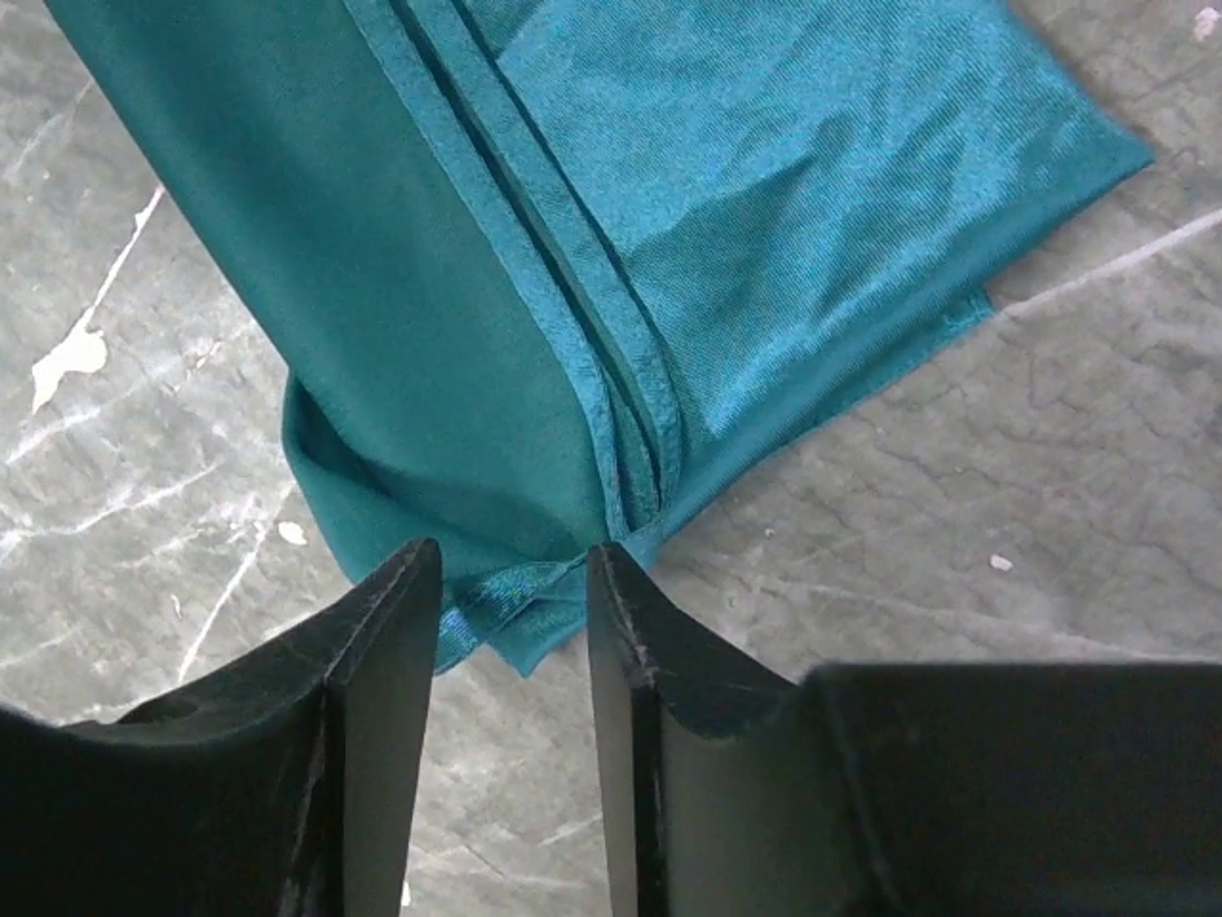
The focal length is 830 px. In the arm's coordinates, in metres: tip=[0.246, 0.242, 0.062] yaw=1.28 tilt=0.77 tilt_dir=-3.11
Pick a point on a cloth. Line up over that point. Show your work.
Cloth: pixel (600, 230)
Going straight down, the gripper lands at: (577, 509)
Offset right in the image: about 0.004 m
Offset up in the image: about 0.063 m
Image right, in the arm's axes = (cos(yaw), sin(yaw)) = (cos(1.28), sin(1.28)) = (0.287, 0.958)
Image up, in the arm's axes = (-sin(yaw), cos(yaw)) = (-0.958, 0.287)
Move = offset right * image right + offset up * image up = 0.004 * (0.287, 0.958) + 0.063 * (-0.958, 0.287) = (-0.059, 0.022) m
Goal = tip + move = (0.246, 0.242) + (-0.059, 0.022) = (0.187, 0.264) m
Length of the move = sqrt((-0.059)^2 + 0.022^2) = 0.063 m
Lined up already (within 0.02 m)? 0.063 >= 0.02, so no
